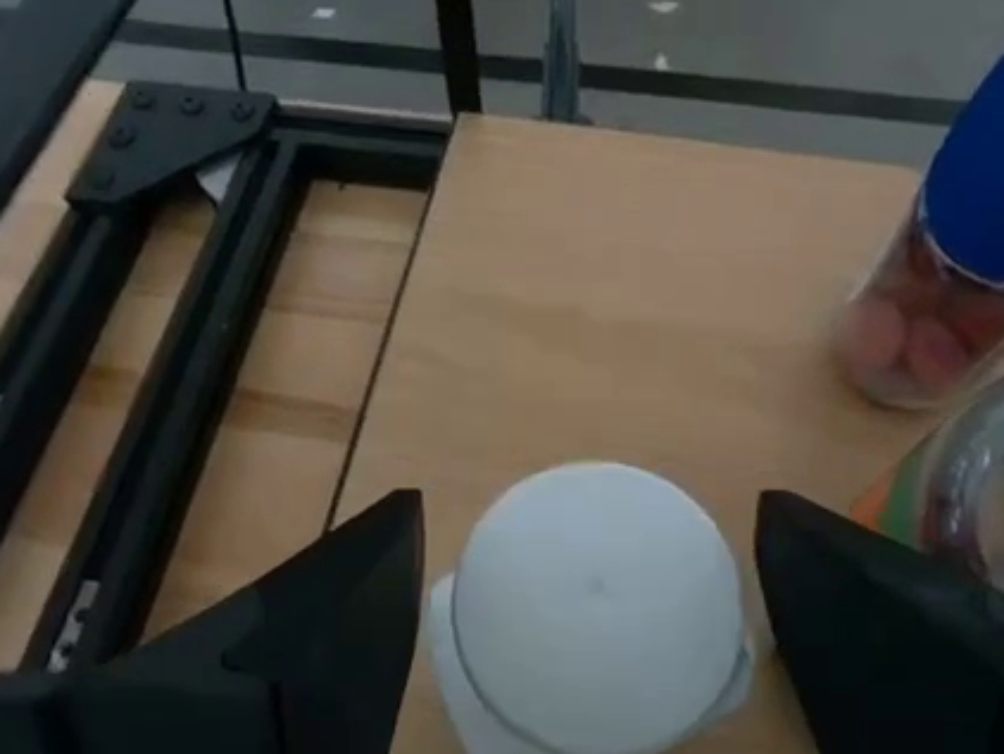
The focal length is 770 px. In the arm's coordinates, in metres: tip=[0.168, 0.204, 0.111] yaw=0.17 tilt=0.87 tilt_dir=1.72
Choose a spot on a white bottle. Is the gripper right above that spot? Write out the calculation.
White bottle: at (591, 650)
Where the gripper would land: (602, 529)
Offset right in the image ≈ -0.003 m
Offset up in the image ≈ -0.018 m
Image right, in the arm's axes = (cos(yaw), sin(yaw)) = (cos(0.17), sin(0.17)) = (0.986, 0.169)
Image up, in the arm's axes = (-sin(yaw), cos(yaw)) = (-0.169, 0.986)
Move = offset right × image right + offset up × image up = -0.003 × (0.986, 0.169) + (-0.018) × (-0.169, 0.986) = (0.000, -0.018) m
New position = tip + move = (0.168, 0.204) + (0.000, -0.018) = (0.168, 0.186) m
Length of the move = √(0.000² + (-0.018)²) = 0.018 m
Lined up (within 0.02 m)? 0.018 < 0.02, so yes
